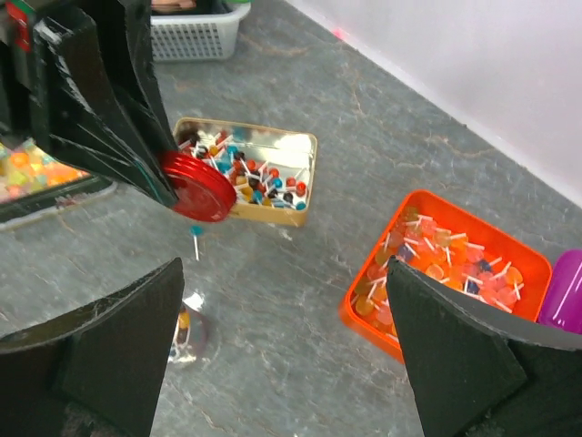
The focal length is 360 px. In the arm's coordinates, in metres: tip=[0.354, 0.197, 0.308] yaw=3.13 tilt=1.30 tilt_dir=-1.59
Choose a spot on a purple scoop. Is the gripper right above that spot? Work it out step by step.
Purple scoop: pixel (560, 313)
Where the gripper would land: (277, 343)
Offset right in the picture: about 0.325 m
Offset up in the picture: about 0.026 m
Picture right, in the arm's axes = (cos(yaw), sin(yaw)) = (cos(3.13), sin(3.13)) = (-1.000, 0.012)
Picture up, in the arm's axes = (-sin(yaw), cos(yaw)) = (-0.012, -1.000)
Move = offset right * picture right + offset up * picture up = 0.325 * (-1.000, 0.012) + 0.026 * (-0.012, -1.000) = (-0.325, -0.022) m
Target = tip + move = (0.354, 0.197) + (-0.325, -0.022) = (0.029, 0.175) m
Length of the move = sqrt((-0.325)^2 + (-0.022)^2) = 0.326 m
Lined up (within 0.02 m)? 0.326 >= 0.02, so no
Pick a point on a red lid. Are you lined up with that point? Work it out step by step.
Red lid: pixel (206, 195)
Where the gripper would land: (277, 343)
Offset right in the picture: about -0.049 m
Offset up in the picture: about 0.068 m
Picture right, in the arm's axes = (cos(yaw), sin(yaw)) = (cos(3.13), sin(3.13)) = (-1.000, 0.012)
Picture up, in the arm's axes = (-sin(yaw), cos(yaw)) = (-0.012, -1.000)
Move = offset right * picture right + offset up * picture up = -0.049 * (-1.000, 0.012) + 0.068 * (-0.012, -1.000) = (0.048, -0.069) m
Target = tip + move = (0.354, 0.197) + (0.048, -0.069) = (0.402, 0.128) m
Length of the move = sqrt(0.048^2 + (-0.069)^2) = 0.084 m
Lined up (within 0.02 m)? 0.084 >= 0.02, so no
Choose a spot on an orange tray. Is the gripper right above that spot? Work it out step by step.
Orange tray: pixel (534, 268)
Where the gripper would land: (277, 343)
Offset right in the picture: about 0.306 m
Offset up in the picture: about 0.079 m
Picture right, in the arm's axes = (cos(yaw), sin(yaw)) = (cos(3.13), sin(3.13)) = (-1.000, 0.012)
Picture up, in the arm's axes = (-sin(yaw), cos(yaw)) = (-0.012, -1.000)
Move = offset right * picture right + offset up * picture up = 0.306 * (-1.000, 0.012) + 0.079 * (-0.012, -1.000) = (-0.307, -0.075) m
Target = tip + move = (0.354, 0.197) + (-0.307, -0.075) = (0.047, 0.122) m
Length of the move = sqrt((-0.307)^2 + (-0.075)^2) = 0.316 m
Lined up (within 0.02 m)? 0.316 >= 0.02, so no
